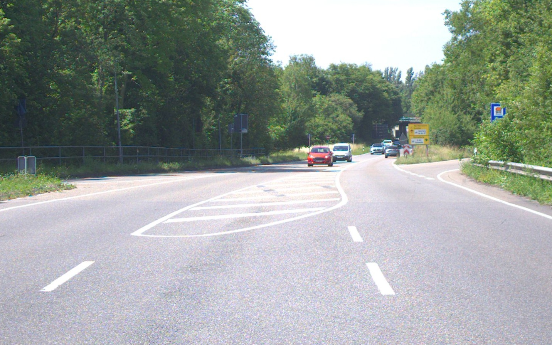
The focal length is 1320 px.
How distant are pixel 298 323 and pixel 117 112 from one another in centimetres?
5740

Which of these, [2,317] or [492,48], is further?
[492,48]

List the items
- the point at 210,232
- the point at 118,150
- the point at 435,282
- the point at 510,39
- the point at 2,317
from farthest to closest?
the point at 118,150 > the point at 510,39 > the point at 210,232 > the point at 435,282 > the point at 2,317

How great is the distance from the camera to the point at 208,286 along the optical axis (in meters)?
12.8

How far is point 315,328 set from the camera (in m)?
10.2

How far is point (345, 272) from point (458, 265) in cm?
157

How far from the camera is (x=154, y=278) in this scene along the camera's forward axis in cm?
1351

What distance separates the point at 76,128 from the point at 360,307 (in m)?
52.4

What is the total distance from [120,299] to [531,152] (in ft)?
97.1

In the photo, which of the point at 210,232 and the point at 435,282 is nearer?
the point at 435,282

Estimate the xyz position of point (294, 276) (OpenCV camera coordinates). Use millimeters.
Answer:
(190, 1075, 13691)

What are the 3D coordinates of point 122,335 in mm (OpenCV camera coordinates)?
(-1123, 1187, 9709)

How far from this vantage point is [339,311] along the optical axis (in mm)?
11224

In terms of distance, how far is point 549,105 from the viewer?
4000cm

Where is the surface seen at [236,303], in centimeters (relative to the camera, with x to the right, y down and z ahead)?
(-34, 113, 1154)

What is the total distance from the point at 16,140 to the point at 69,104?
10.2m

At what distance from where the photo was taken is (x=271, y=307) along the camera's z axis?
11.3 m

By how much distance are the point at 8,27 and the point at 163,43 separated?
17.0m

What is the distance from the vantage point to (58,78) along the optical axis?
6192 cm

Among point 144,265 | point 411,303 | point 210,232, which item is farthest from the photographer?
point 210,232

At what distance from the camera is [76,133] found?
62.9 metres

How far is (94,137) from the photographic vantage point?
213 ft
